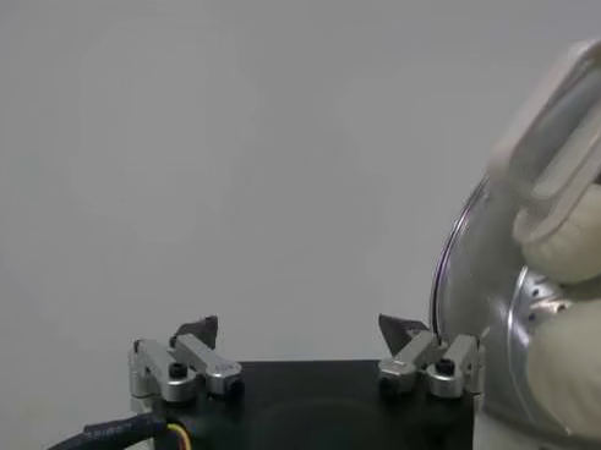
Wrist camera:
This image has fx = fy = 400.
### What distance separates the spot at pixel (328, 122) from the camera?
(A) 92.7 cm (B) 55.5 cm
(B)

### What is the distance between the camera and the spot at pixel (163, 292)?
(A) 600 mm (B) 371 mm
(A)

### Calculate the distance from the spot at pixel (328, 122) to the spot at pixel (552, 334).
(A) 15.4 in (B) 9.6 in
(A)

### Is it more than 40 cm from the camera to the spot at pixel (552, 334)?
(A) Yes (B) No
(B)

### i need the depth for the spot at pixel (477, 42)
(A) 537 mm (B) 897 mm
(A)

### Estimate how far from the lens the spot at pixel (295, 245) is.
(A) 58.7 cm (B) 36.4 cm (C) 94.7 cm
(A)

